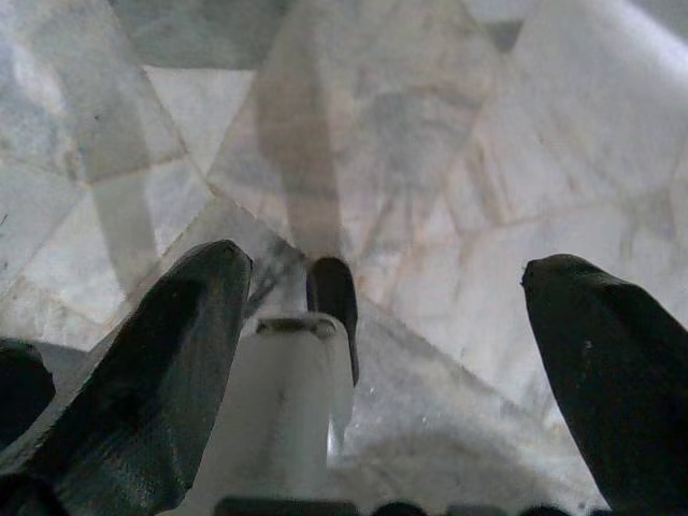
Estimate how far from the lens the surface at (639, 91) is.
About 624 mm.
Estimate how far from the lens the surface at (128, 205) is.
About 648 mm.
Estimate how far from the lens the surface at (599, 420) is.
About 75 mm.
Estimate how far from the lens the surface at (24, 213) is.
About 656 mm.
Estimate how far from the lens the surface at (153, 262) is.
About 646 mm.
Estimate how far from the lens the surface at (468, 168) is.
About 628 mm.
